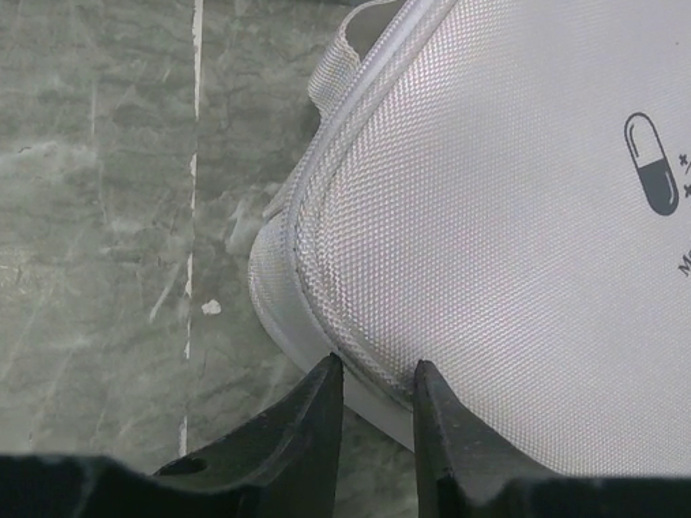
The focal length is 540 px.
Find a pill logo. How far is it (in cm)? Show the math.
Location: (642, 139)
Opposite edges: (633, 115), (670, 213)
Size in the image = √((670 − 633)² + (213 − 115)²) = 105 px
Physical size ≈ 4.0 cm
Distance = focal length × physical size / size in the image = 540 × 4.0 / 105 = 20.6 cm
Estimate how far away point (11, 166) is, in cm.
18.1
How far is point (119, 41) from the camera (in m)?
0.200
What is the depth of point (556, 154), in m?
0.177
